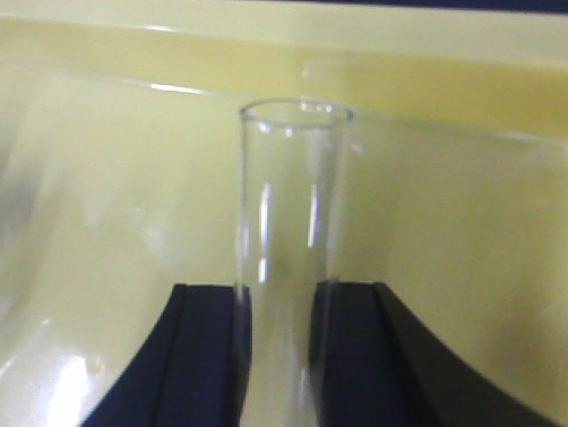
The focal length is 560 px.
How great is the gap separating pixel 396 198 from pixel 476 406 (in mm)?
102

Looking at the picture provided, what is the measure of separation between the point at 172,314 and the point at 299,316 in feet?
0.087

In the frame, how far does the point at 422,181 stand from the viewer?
0.554 feet

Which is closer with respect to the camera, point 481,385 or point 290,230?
point 481,385

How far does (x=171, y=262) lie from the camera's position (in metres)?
0.201

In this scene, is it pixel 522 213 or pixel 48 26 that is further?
pixel 48 26

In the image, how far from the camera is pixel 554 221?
0.498 feet

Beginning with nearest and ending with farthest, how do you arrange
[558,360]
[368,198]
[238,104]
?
[558,360]
[368,198]
[238,104]

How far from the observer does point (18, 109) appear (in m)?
0.250

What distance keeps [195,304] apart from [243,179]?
0.093 metres

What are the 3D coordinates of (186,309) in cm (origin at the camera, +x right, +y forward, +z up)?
(-1.8, 10.3, -1.8)

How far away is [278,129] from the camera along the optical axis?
191 mm

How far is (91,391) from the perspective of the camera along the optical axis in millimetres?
207

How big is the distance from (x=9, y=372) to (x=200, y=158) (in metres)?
0.114

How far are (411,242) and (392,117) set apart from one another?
40 mm

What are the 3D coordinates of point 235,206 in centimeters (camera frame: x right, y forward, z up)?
(-1.7, 19.4, 0.2)

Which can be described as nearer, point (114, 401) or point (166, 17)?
point (114, 401)

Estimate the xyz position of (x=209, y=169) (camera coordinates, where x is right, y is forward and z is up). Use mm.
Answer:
(-27, 201, 16)

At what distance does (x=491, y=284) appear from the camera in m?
0.157

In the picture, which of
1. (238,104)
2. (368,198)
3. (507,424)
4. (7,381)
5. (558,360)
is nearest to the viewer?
(507,424)

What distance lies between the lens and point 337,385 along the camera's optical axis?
8.6 centimetres

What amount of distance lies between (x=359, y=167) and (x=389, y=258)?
3.1 centimetres

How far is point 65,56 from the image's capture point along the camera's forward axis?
0.235m
